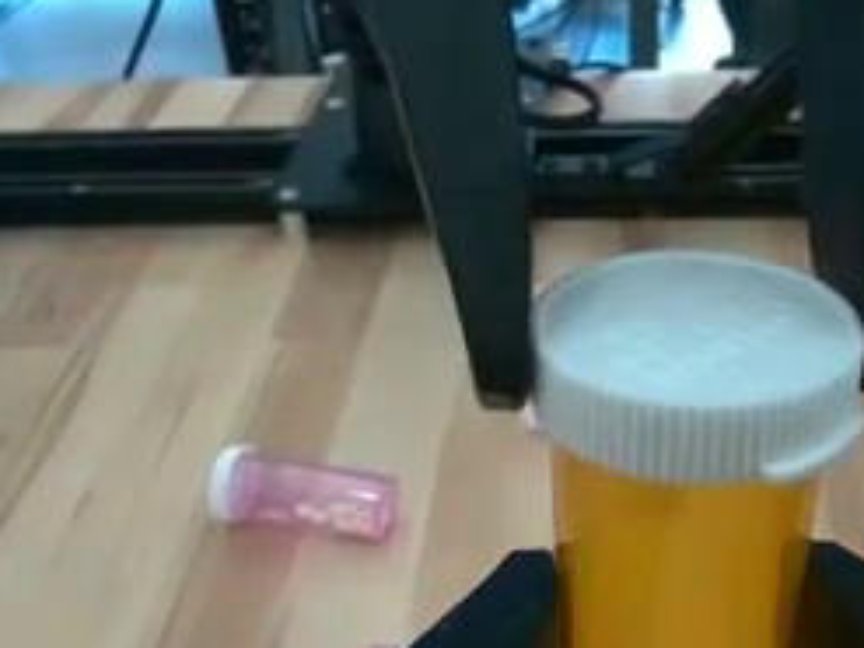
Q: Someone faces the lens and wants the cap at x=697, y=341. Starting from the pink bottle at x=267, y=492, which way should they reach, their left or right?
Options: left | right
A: left
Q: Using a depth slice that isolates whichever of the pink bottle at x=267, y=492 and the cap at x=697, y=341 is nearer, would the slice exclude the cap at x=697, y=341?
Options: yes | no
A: no
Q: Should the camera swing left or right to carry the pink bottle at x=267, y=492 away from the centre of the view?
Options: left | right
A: right
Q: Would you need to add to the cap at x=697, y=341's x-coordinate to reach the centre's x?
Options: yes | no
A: no
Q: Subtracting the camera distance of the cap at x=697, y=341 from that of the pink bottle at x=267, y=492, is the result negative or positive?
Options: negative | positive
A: positive
